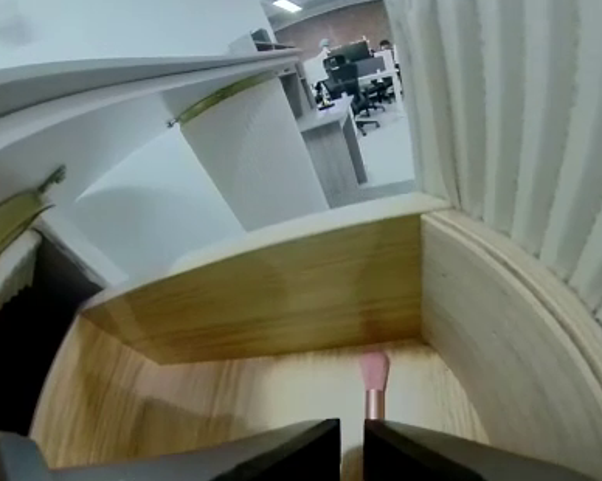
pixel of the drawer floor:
(204, 401)
